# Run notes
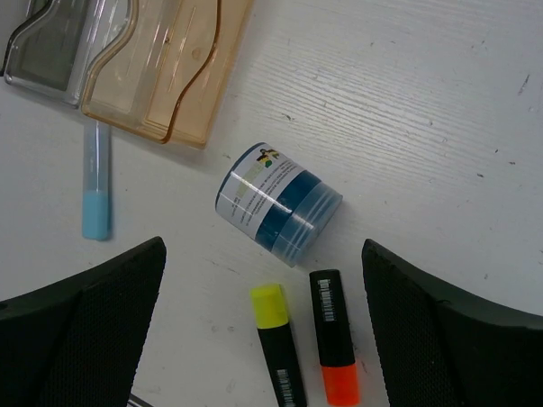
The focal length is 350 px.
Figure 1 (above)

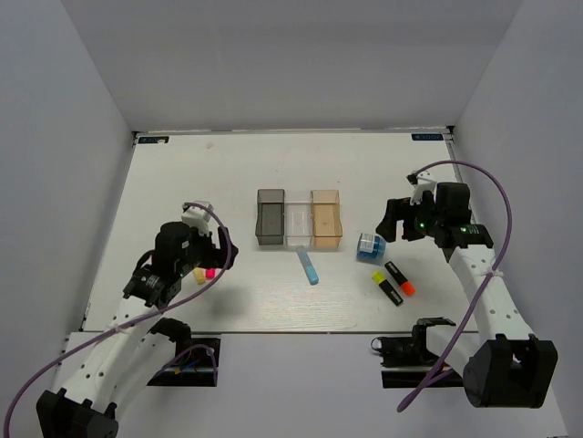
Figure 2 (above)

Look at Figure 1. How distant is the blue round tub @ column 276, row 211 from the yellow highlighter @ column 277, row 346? 12.2 centimetres
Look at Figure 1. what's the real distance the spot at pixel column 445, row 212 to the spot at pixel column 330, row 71 13.9 centimetres
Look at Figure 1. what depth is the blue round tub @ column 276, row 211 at 22.9 centimetres
